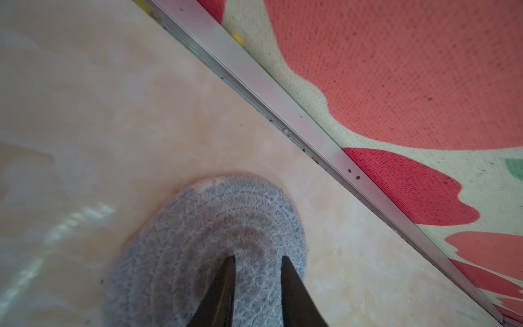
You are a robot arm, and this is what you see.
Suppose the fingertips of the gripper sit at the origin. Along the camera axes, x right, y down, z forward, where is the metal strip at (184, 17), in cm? (-4.5, -13.1, 1.4)
